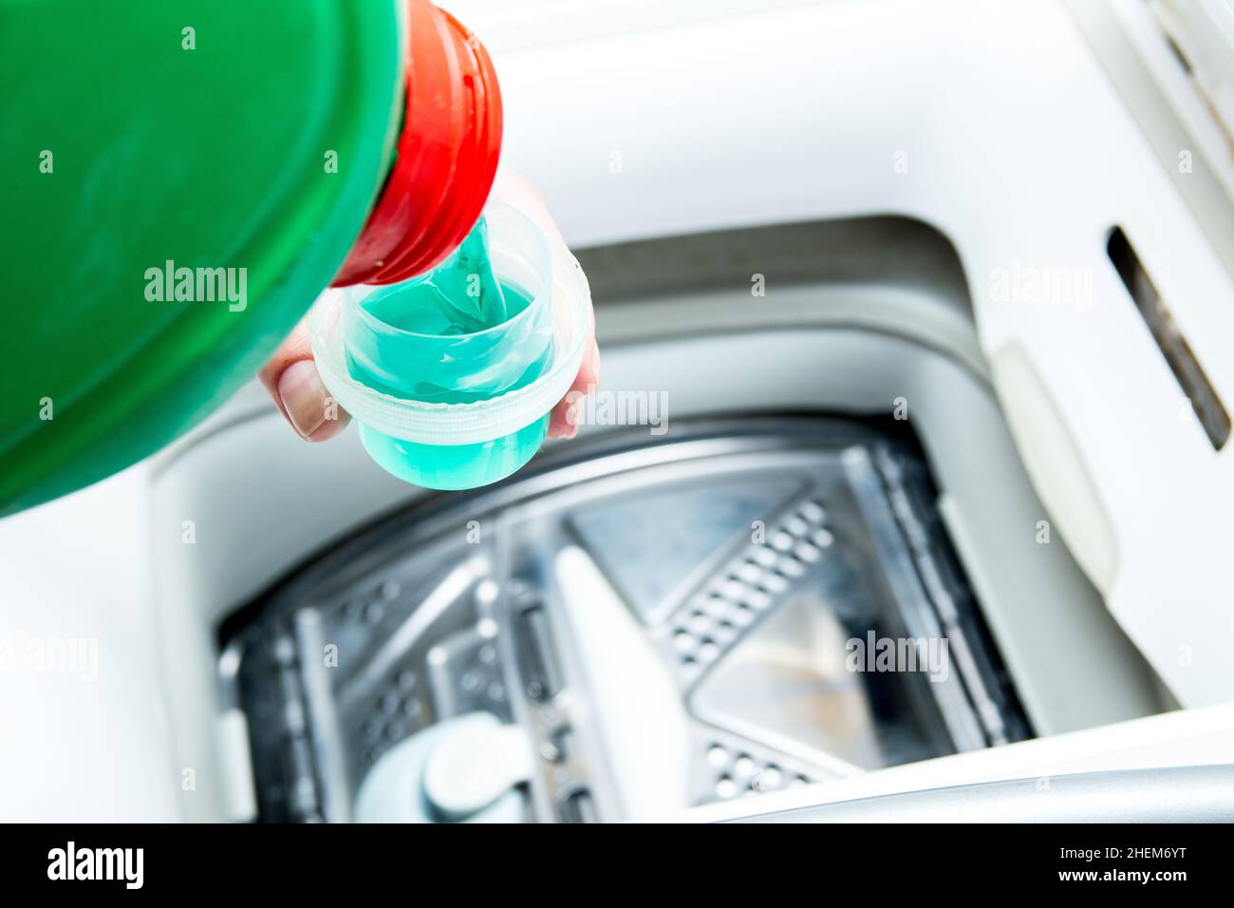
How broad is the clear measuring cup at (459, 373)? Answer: I'd estimate 7.0 cm.
